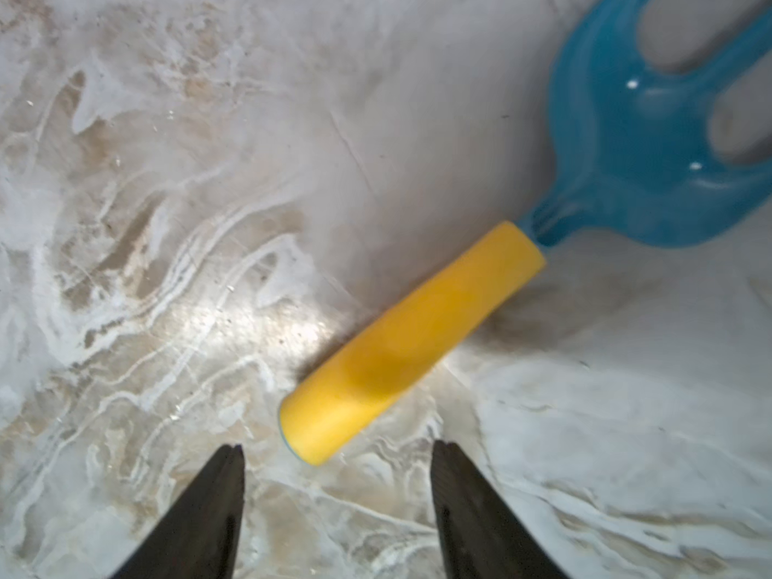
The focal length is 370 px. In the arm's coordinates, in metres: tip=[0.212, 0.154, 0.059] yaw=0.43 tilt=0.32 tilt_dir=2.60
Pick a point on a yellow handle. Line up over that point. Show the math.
Yellow handle: at (353, 388)
Where the gripper would land: (357, 398)
Offset right in the picture ≈ -0.001 m
Offset up in the picture ≈ 0.003 m
Picture right, in the arm's axes = (cos(yaw), sin(yaw)) = (cos(0.43), sin(0.43)) = (0.909, 0.417)
Picture up, in the arm's axes = (-sin(yaw), cos(yaw)) = (-0.417, 0.909)
Move = offset right * picture right + offset up * picture up = -0.001 * (0.909, 0.417) + 0.003 * (-0.417, 0.909) = (-0.002, 0.002) m
Target = tip + move = (0.212, 0.154) + (-0.002, 0.002) = (0.210, 0.156) m
Length of the move = sqrt((-0.002)^2 + 0.002^2) = 0.003 m
Already lined up (within 0.02 m)? 0.003 < 0.02, so yes
